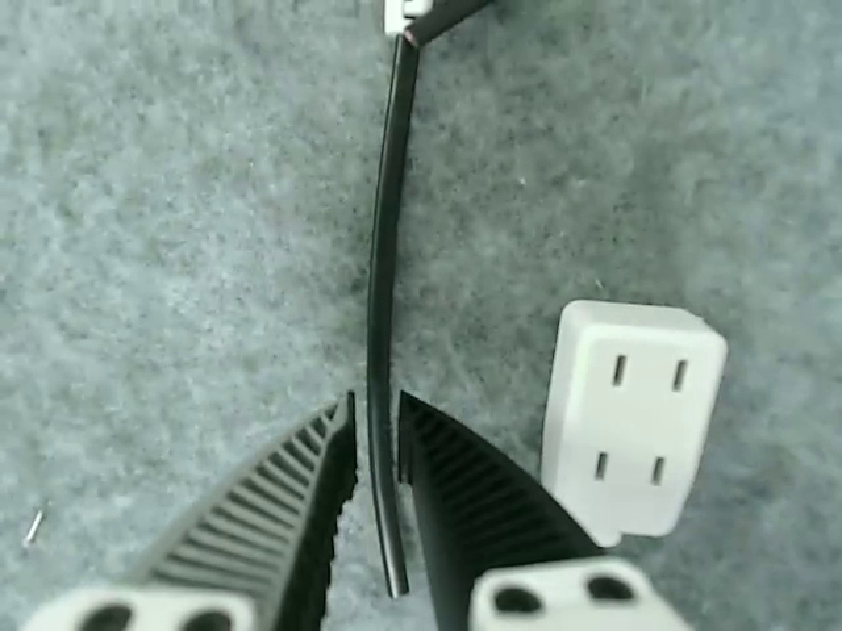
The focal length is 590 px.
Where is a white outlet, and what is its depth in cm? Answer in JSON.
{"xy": [636, 380], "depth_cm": 11.9}
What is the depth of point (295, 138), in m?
0.133
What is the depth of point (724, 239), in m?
0.136
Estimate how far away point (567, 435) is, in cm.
12.4
